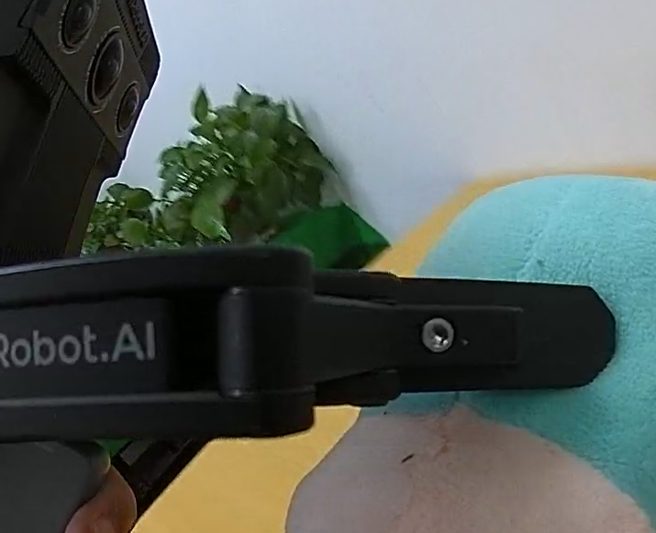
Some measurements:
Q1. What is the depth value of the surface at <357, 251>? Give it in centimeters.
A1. 123.8 centimeters from the camera.

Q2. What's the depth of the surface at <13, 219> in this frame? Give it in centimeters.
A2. It's 10.6 centimeters away.

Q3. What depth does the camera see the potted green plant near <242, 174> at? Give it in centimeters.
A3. The depth is 112.9 centimeters.

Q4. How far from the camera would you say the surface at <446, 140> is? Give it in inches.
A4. Around 38.1 inches.

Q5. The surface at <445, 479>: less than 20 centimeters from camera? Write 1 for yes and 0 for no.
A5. 1

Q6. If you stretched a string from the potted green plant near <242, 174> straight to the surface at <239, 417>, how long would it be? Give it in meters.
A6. 1.098 meters or so.

